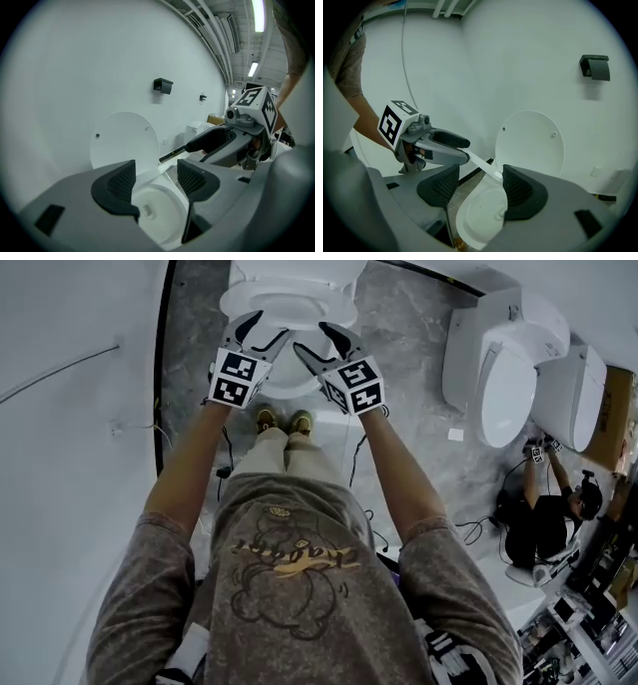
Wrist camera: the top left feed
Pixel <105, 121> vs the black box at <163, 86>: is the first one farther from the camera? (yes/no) No
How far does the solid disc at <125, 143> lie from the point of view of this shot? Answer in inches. 14.2 inches
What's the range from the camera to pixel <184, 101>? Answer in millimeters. 1062 millimeters
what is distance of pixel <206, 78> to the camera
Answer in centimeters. 137.6 centimeters
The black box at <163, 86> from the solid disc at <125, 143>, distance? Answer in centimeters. 57.9 centimeters
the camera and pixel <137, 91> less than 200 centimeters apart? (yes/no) Yes
